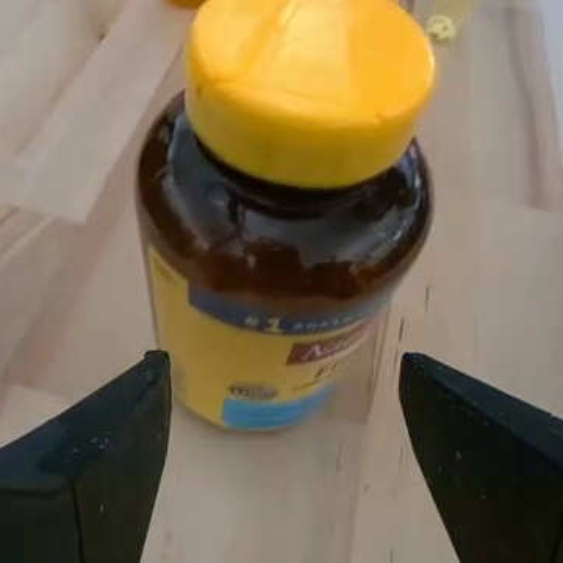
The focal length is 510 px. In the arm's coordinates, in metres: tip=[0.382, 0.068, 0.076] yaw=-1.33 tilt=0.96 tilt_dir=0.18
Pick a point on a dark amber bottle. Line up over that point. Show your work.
Dark amber bottle: at (288, 297)
Spot straight below the gripper: (254, 473)
Error right in the image ≈ -0.002 m
Error up in the image ≈ 0.012 m
Image right, in the arm's axes = (cos(yaw), sin(yaw)) = (cos(-1.33), sin(-1.33)) = (0.238, -0.971)
Image up, in the arm's axes = (-sin(yaw), cos(yaw)) = (0.971, 0.238)
Move = error right × image right + error up × image up = -0.002 × (0.238, -0.971) + 0.012 × (0.971, 0.238) = (0.011, 0.005) m
Target = tip + move = (0.382, 0.068) + (0.011, 0.005) = (0.393, 0.073) m
Length of the move = √(0.011² + 0.005²) = 0.012 m
Already lined up (within 0.02 m)? 0.012 < 0.02, so yes
